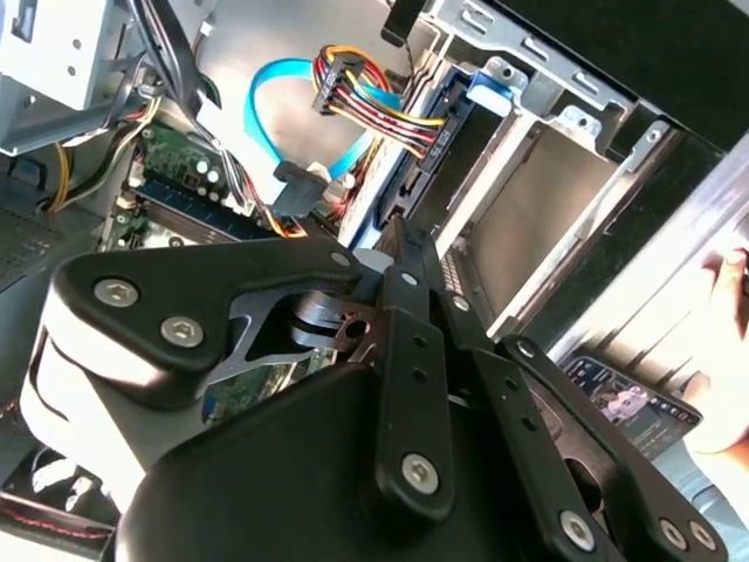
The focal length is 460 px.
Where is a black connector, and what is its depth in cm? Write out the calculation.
Location: (344, 61)
Endpoints: (324, 114), (352, 55)
Apparent size = sqrt((352 - 324)**2 + (114 - 55)**2) = 65 px
Actual size ~ 2.4 cm
Distance from the camera = focal length * actual size / apparent size = 460 * 2.4 / 65 = 17.0 cm
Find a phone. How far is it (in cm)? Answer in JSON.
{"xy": [651, 418], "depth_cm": 44.1}
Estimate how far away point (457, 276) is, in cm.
31.6
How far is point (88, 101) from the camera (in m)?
0.177
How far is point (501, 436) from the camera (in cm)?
8.0
